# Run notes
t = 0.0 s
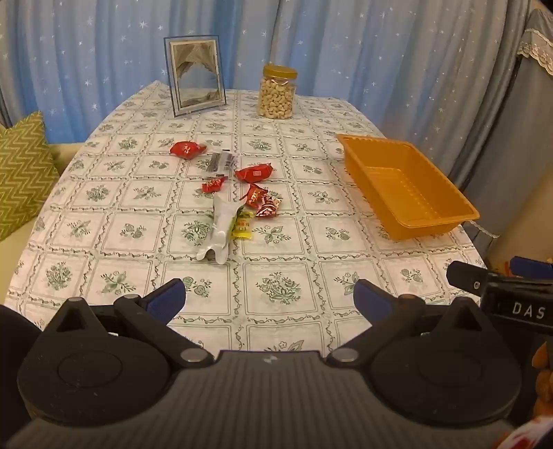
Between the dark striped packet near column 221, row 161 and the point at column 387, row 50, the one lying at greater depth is the point at column 387, row 50.
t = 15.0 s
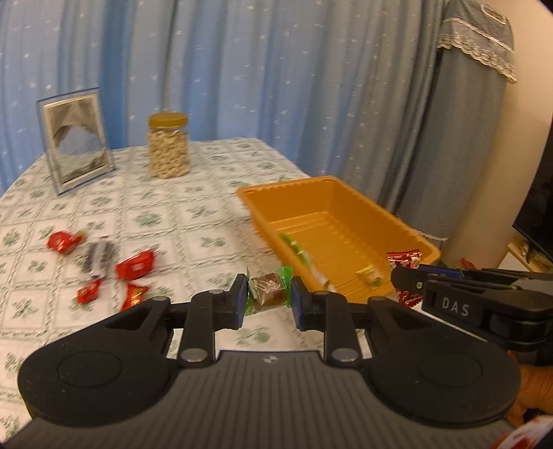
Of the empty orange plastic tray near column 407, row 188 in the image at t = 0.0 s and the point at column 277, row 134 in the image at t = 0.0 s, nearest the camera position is the empty orange plastic tray near column 407, row 188 in the image at t = 0.0 s.
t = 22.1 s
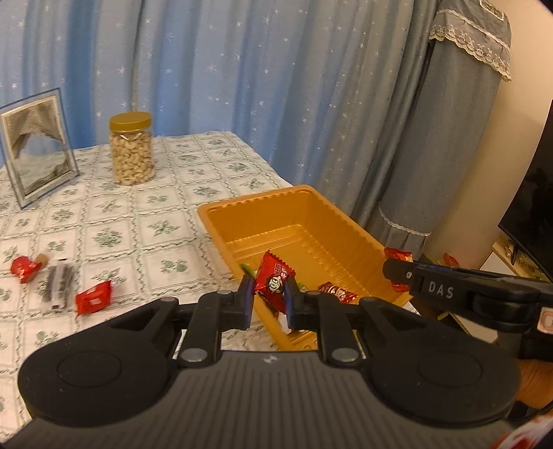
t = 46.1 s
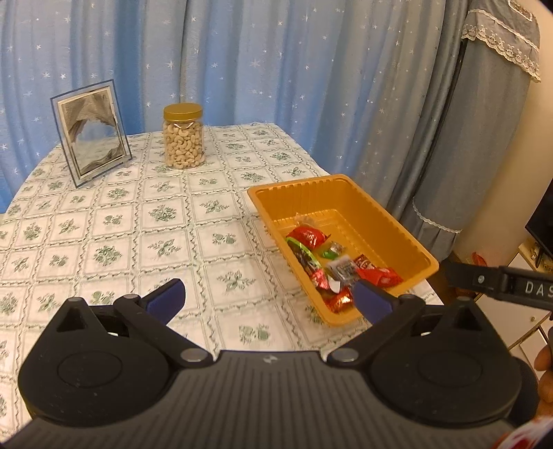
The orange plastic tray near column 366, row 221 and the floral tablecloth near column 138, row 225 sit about 0.41 metres from each other.
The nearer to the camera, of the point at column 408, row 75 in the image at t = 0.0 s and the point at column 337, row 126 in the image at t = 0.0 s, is the point at column 337, row 126 in the image at t = 0.0 s.
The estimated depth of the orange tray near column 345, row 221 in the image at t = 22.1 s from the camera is 0.39 metres.
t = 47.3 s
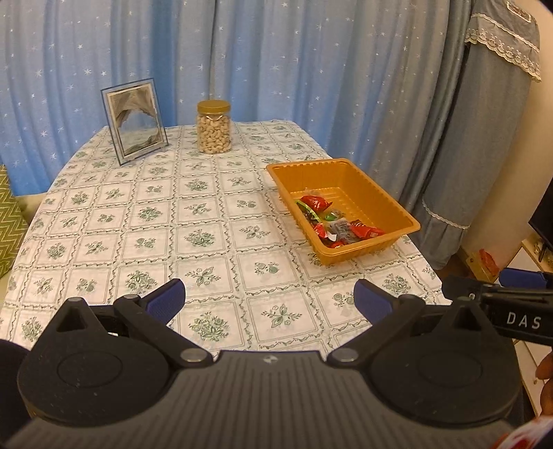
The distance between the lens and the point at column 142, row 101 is 0.60 metres.
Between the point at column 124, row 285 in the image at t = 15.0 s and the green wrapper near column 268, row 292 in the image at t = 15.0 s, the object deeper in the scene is the point at column 124, row 285 in the image at t = 15.0 s.
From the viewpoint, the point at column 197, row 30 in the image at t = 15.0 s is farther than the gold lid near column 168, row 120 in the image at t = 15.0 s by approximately 0.16 metres.
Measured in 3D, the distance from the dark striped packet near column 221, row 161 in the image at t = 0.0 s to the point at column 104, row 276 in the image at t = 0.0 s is 0.28 metres.
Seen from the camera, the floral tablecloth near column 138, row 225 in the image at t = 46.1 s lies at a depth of 0.42 metres.
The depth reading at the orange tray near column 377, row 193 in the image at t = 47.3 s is 0.50 metres.
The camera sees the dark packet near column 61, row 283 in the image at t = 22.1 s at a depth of 0.25 metres.
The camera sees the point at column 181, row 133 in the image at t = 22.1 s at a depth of 0.80 metres.
